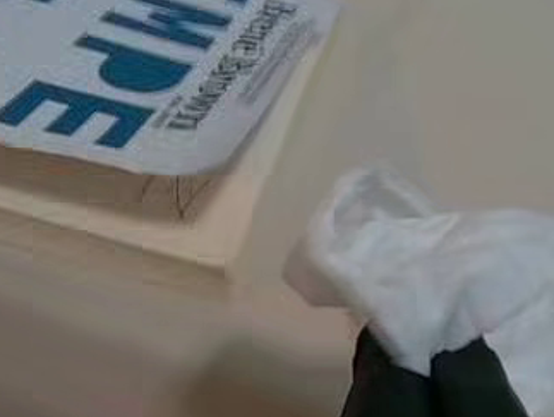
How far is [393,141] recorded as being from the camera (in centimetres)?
25.3

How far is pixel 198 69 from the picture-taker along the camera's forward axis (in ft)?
0.786

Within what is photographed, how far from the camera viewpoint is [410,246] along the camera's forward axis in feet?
0.309

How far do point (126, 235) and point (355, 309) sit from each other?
0.459ft

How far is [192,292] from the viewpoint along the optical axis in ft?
0.693

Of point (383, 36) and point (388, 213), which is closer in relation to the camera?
point (388, 213)

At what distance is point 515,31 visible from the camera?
300 mm

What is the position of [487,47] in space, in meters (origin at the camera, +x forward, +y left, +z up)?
(0.292, -0.089, 0.068)

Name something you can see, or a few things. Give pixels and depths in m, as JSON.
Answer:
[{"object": "book", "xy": [55, 50], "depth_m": 0.236}, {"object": "crumpled white tissue", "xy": [441, 285], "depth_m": 0.087}]

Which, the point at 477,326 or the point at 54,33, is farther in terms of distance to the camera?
the point at 54,33

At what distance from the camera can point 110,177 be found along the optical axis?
214mm

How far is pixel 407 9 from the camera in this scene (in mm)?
303

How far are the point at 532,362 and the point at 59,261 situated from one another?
154 millimetres

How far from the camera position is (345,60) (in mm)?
278

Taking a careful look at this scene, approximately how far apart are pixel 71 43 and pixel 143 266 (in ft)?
0.263

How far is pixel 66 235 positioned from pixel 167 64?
65 millimetres

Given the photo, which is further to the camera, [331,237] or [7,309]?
[7,309]

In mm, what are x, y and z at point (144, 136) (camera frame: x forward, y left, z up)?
(209, 37, 20)
